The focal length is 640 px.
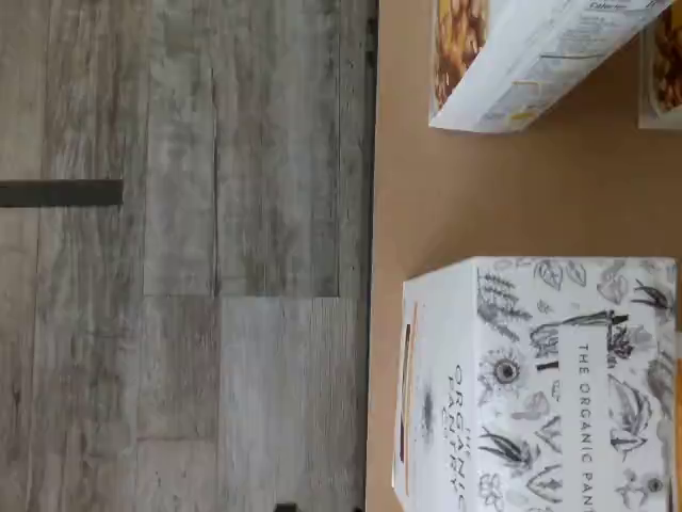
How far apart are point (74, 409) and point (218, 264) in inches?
5.43

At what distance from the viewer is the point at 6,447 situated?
43.8cm

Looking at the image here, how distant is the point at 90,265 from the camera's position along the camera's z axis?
0.448 metres

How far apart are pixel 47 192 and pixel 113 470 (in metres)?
0.197

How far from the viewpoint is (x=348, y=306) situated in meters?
0.452

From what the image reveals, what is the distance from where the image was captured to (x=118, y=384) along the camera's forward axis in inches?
17.41

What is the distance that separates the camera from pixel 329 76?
1.535 ft

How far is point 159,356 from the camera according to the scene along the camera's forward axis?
44.5 centimetres

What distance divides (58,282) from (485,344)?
351mm

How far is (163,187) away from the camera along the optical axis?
1.489ft

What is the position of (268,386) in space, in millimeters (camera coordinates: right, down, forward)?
(-57, 82, 446)

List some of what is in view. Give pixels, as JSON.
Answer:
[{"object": "white box", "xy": [554, 385]}, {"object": "tan shelf board", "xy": [501, 192]}]

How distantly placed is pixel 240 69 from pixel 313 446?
0.272 meters

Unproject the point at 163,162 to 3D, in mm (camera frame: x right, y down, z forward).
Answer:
(-132, -74, 456)

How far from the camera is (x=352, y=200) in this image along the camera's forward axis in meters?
0.459
